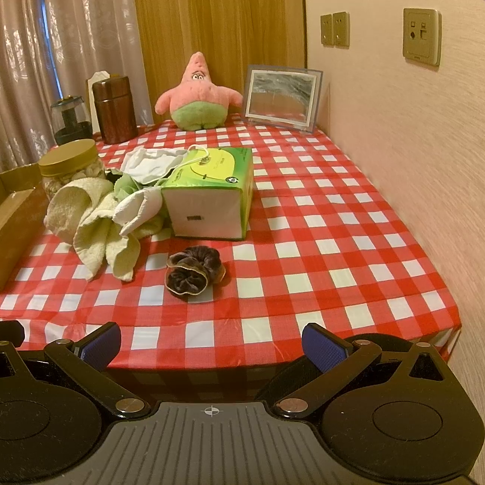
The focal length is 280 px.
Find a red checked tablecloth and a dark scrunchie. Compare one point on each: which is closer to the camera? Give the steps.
Red checked tablecloth: at (324, 231), depth: about 35.4 cm
Dark scrunchie: at (193, 274), depth: about 28.7 cm
Depths: 28.7 < 35.4
Answer: dark scrunchie
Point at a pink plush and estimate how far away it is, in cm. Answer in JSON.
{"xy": [198, 97], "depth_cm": 63.4}
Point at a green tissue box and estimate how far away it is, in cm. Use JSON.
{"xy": [212, 194], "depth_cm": 31.1}
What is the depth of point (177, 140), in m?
0.660
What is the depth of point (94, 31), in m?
1.124
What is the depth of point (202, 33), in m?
0.618
